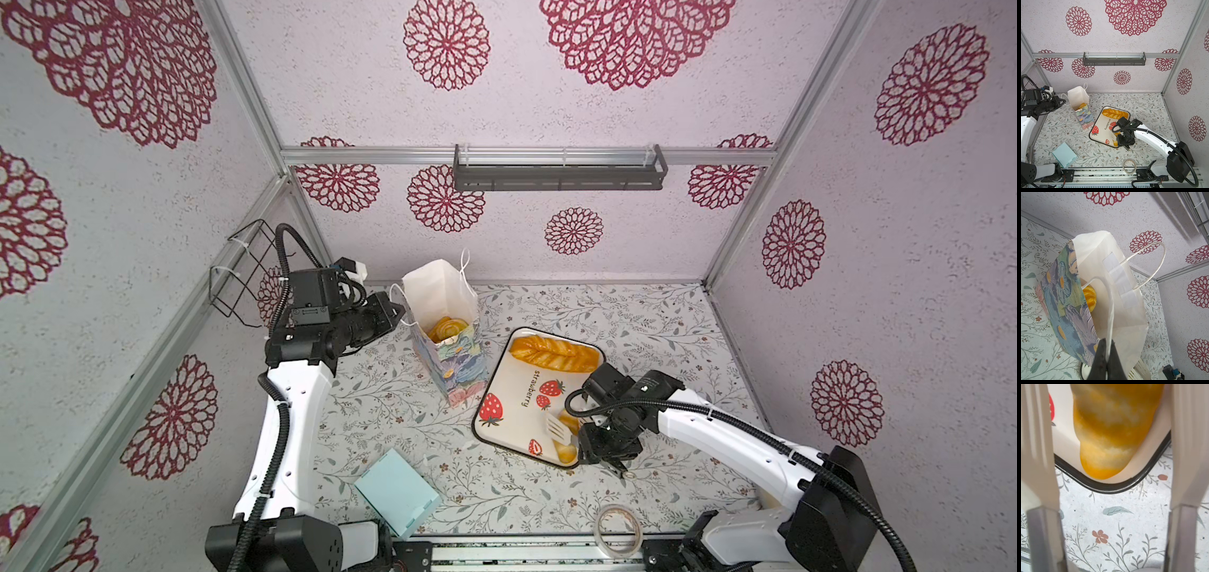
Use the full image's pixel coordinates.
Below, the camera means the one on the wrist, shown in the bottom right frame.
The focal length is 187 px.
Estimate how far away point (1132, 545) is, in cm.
20.2
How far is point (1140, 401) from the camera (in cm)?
10.9
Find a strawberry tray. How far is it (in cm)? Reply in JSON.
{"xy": [1106, 488], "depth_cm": 16.1}
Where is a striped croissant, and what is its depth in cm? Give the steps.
Position in the image: (1112, 404)
Opposite edges: (1072, 396), (1157, 408)
Span in pixels = sqrt((1157 - 1072)^2 + (408 - 396)^2) = 86 px
Physical span: about 5.4 cm
Distance from the camera = focal length * physical span / span in pixels = 187 * 5.4 / 86 = 11.7 cm
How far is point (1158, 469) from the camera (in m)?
0.16
